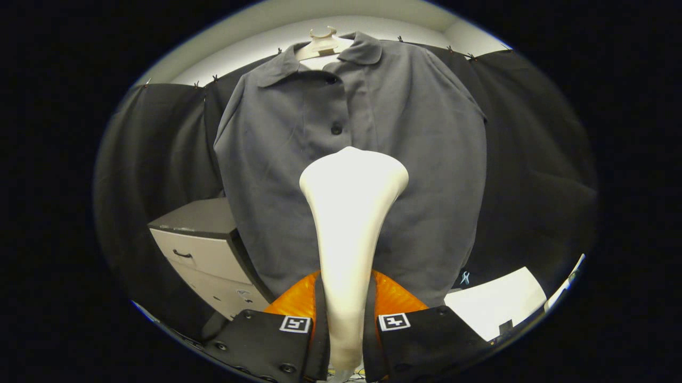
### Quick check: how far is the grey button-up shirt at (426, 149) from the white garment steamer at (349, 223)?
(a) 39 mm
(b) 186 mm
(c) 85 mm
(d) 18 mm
b

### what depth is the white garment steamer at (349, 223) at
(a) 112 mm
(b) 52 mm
a

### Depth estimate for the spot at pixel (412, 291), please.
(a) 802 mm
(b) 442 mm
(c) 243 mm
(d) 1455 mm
c

